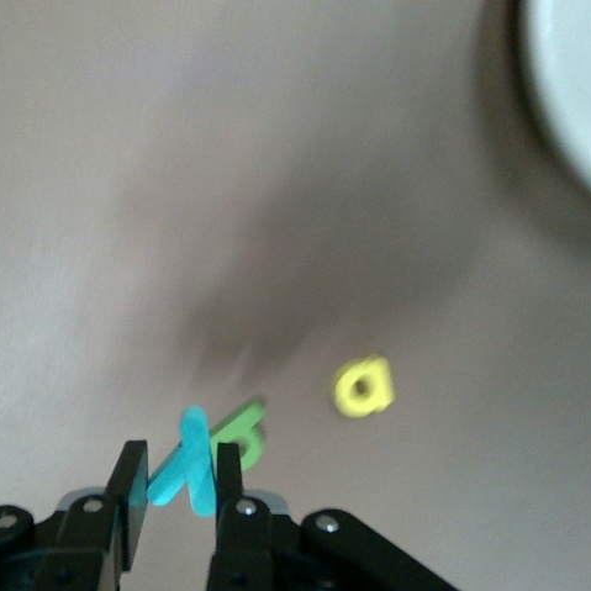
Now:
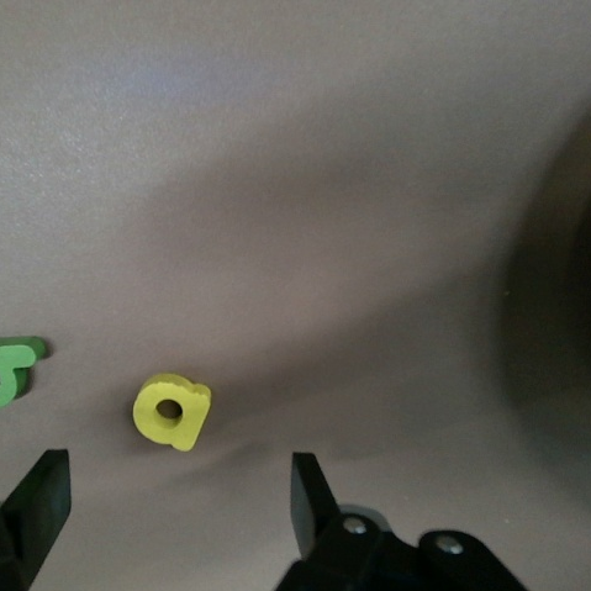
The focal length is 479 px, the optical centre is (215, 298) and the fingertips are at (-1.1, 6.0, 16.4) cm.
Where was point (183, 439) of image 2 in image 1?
[381, 399]
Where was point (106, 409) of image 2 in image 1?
[320, 415]
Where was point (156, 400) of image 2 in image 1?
[348, 387]
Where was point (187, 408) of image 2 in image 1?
[373, 377]
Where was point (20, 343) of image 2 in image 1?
[245, 409]
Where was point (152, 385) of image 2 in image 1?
[340, 379]
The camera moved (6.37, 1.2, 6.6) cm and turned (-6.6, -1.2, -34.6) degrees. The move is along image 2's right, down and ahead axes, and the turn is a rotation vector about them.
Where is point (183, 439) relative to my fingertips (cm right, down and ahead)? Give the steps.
In image 1: (381, 399)
Lens distortion: small
Without the rotation = (381, 399) rotated by (6.6, 1.2, 34.6) degrees = (318, 423)
Shift in x = 318 - 183 = 135 px
Pixels from centre = 318 - 215 = 103 px
Depth = (focal length * move right - pixels from centre * move ahead) / shift = (479 * 6.37 - 103 * 6.6) / 135 = (3051.23 - 679.8) / 135 = 2371.43 / 135 = 17.6 cm
Right of the camera = (x - centre x) * depth / focal length = (183 - 215) * 17.6 / 479 = -1.2 cm
Down from the camera = (y - centre y) * depth / focal length = (439 - 298) * 17.6 / 479 = 5.2 cm
From the fingertips = (right, down, depth) - fingertips = (-1.2, 5.2, 17.6) - (-1.1, 6.0, 16.4) = (-0.1, -0.8, 1.2) cm
Is that point where the fingertips would close? maybe
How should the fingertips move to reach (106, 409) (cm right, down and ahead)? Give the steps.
In image 1: (320, 415)
Lens distortion: small
Without the rotation = (320, 415) rotated by (6.6, 1.2, 34.6) degrees = (260, 402)
Shift in x = 260 - 106 = 154 px
Pixels from centre = 260 - 215 = 45 px
Depth = (focal length * move right - pixels from centre * move ahead) / shift = (479 * 6.37 - 45 * 6.6) / 154 = (3051.23 - 297) / 154 = 2754.23 / 154 = 17.9 cm
Right of the camera = (x - centre x) * depth / focal length = (106 - 215) * 17.9 / 479 = -4.1 cm
Down from the camera = (y - centre y) * depth / focal length = (409 - 298) * 17.9 / 479 = 4.1 cm
From the fingertips = (right, down, depth) - fingertips = (-4.1, 4.1, 17.9) - (-1.1, 6.0, 16.4) = (-3.0, -1.9, 1.5) cm
Is that point where the fingertips would close? no
